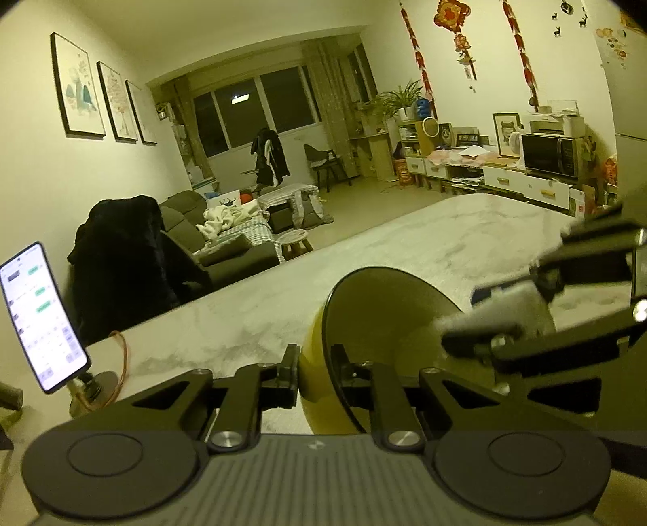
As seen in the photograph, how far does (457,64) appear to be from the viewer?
6.922 feet

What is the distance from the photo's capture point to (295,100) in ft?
14.313

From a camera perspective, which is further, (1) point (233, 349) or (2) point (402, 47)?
(2) point (402, 47)

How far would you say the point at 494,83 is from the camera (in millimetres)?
1845

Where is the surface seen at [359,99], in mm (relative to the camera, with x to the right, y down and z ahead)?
(721, -3024, 4375)

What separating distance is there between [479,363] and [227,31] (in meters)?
4.145

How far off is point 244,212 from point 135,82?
2.004 m

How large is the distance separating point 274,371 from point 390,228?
0.401 m

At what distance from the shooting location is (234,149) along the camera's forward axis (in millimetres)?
4351

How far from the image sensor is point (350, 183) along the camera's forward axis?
4540 millimetres

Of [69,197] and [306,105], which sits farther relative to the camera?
[306,105]

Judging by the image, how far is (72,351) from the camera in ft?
0.805

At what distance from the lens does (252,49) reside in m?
3.039

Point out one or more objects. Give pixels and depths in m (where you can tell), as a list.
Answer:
- marble tabletop (465, 243): 0.357 m
- yellow bowl (384, 324): 0.162 m
- phone (41, 312)
- white sponge (514, 304)

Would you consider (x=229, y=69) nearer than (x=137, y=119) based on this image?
No

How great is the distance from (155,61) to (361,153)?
3.437 metres

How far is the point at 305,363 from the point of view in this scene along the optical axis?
115 mm

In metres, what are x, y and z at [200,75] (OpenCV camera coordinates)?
(-1.826, -3.227, 3.689)
